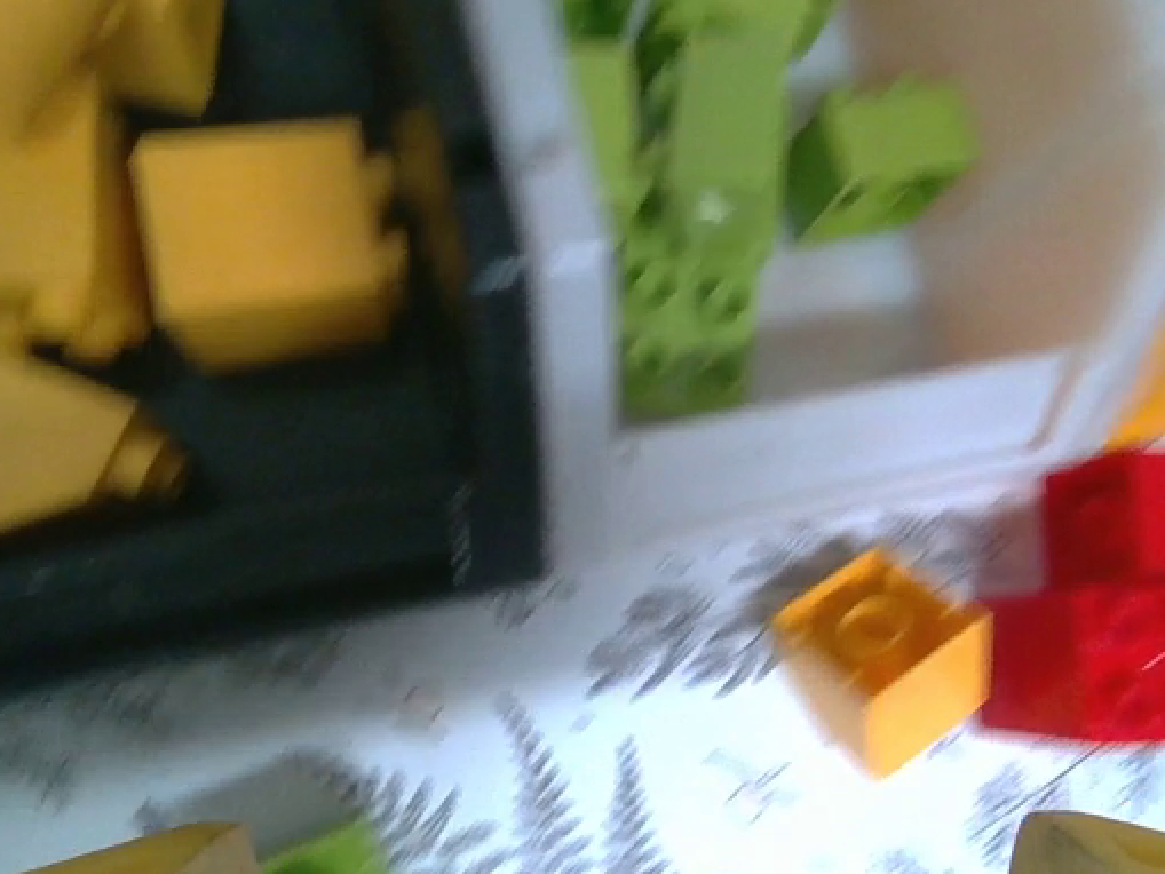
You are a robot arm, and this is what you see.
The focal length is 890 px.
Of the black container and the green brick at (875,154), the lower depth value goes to the black container.
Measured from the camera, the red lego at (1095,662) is 7 inches away.
